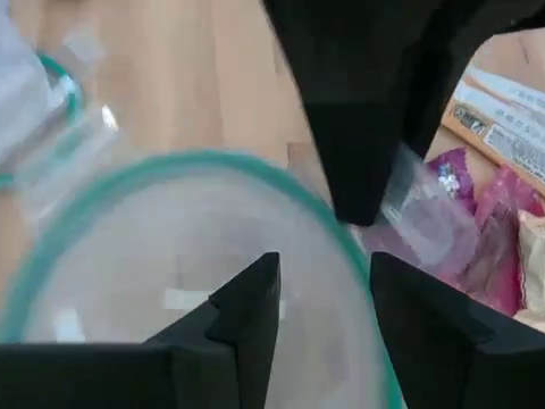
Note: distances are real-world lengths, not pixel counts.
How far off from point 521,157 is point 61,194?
342mm

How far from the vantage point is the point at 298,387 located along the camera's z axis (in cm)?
22.9

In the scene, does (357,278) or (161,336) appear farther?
(357,278)

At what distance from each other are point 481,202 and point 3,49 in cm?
31.5

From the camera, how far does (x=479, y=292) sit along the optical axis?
248mm

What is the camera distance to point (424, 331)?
0.235 ft

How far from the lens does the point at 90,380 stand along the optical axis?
3.6cm

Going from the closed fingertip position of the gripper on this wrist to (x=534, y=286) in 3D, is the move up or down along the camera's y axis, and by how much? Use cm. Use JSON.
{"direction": "down", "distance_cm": 3.9}

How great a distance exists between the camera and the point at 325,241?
258 millimetres

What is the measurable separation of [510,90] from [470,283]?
6.60 inches

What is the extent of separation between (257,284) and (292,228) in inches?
7.02

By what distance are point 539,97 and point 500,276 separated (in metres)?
0.163

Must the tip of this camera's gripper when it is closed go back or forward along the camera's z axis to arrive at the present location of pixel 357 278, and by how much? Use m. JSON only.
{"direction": "forward", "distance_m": 0.145}

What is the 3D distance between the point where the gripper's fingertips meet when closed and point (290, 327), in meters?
0.149

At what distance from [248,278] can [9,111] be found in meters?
0.248

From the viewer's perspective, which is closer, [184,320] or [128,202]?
[184,320]

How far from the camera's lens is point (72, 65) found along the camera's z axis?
28.8 centimetres

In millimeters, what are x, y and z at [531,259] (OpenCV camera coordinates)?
(188, 40, 252)

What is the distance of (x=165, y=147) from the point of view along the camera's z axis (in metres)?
0.274

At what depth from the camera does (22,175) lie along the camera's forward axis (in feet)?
0.870

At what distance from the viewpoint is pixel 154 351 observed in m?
0.035

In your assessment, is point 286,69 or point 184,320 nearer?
point 184,320

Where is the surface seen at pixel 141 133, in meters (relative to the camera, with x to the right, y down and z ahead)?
(-0.096, -0.052, 0.277)

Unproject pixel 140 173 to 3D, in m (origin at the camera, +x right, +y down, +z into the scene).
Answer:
(-0.094, -0.022, 0.269)

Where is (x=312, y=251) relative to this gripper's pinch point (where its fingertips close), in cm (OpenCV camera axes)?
(1.1, 1.3, 14.7)
